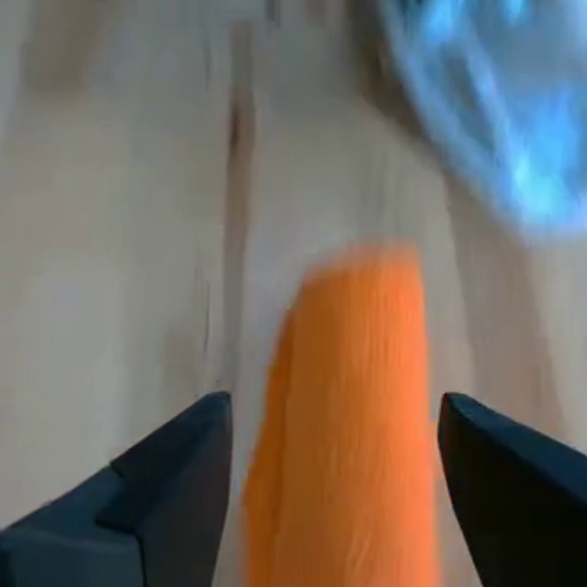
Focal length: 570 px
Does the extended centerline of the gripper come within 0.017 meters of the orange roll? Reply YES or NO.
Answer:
NO.
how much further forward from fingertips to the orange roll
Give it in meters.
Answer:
0.022
